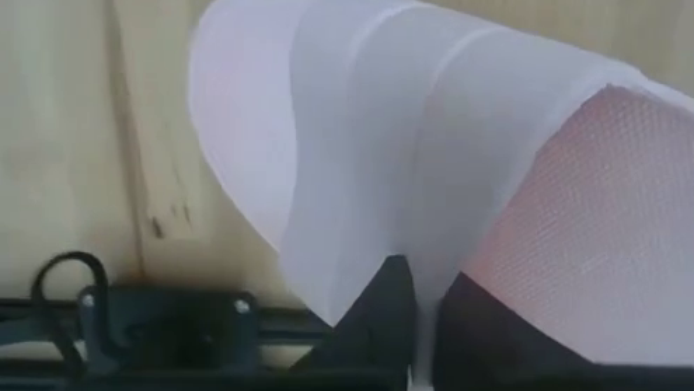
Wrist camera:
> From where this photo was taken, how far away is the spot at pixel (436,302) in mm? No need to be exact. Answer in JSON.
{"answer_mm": 85}
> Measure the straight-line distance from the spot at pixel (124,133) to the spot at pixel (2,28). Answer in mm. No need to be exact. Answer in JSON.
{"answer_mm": 93}
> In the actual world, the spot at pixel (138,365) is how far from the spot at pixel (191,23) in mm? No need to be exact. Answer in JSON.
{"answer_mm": 213}
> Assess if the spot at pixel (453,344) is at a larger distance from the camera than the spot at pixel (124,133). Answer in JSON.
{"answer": false}
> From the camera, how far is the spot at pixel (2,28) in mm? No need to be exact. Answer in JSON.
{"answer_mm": 295}
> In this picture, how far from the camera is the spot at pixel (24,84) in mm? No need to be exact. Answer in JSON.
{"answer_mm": 308}
